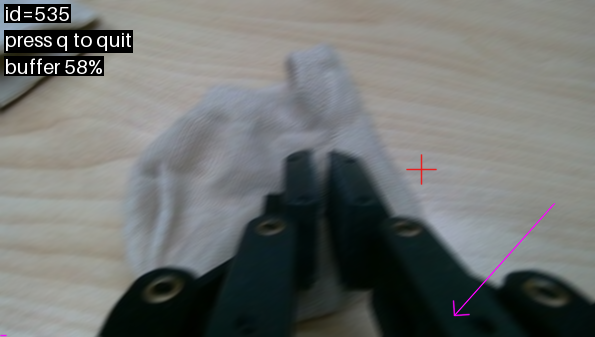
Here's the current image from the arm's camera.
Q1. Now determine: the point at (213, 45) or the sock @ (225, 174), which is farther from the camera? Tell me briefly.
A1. It would be the point at (213, 45).

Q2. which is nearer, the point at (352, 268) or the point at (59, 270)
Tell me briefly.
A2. The point at (352, 268).

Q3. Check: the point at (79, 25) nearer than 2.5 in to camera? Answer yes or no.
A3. No

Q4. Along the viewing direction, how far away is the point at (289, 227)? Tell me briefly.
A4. 2.8 in or so.

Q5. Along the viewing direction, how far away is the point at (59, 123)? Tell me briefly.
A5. It's about 4.9 in away.

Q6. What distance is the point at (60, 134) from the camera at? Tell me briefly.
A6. Approximately 4.8 in.

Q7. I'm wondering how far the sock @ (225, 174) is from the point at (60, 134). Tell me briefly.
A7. They're about 3.0 in apart.

